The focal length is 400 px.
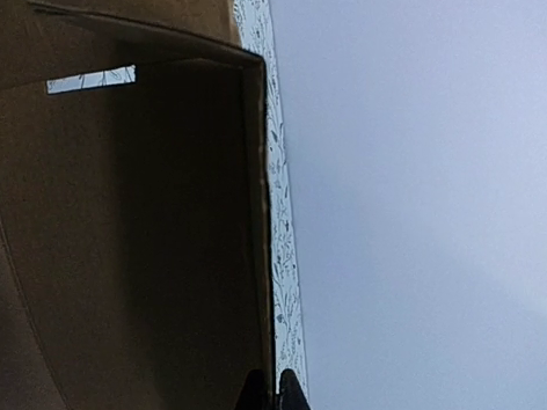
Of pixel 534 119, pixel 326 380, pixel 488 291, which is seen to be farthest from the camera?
pixel 326 380

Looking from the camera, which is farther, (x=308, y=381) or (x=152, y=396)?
(x=308, y=381)

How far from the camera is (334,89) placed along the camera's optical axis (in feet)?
2.105

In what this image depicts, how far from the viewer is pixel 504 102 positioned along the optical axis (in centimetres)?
56.3

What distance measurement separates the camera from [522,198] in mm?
579

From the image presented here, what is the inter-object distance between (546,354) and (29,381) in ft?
2.642

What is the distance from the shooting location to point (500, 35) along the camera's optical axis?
0.545 m

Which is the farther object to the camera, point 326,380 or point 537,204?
point 326,380

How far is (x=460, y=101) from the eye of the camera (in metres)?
0.586

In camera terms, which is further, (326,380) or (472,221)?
(326,380)

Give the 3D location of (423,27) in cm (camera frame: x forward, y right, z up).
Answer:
(58.1, 25.3, 29.3)

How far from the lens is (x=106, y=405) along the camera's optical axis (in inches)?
6.58

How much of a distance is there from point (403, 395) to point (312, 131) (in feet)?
1.765

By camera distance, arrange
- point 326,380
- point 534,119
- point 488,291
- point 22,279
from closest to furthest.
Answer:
point 22,279, point 534,119, point 488,291, point 326,380

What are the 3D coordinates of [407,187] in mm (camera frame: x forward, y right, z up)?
(634, 223, 28)

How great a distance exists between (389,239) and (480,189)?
177 millimetres

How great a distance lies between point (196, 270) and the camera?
13.0 cm

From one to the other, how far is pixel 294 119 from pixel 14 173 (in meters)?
0.562

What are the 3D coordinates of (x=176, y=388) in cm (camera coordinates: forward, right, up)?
(14.9, -4.0, -7.7)

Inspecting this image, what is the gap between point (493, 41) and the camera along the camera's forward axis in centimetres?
55.1

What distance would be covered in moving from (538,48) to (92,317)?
71.7 cm

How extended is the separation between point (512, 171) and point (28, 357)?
679 millimetres

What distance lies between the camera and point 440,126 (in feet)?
1.973
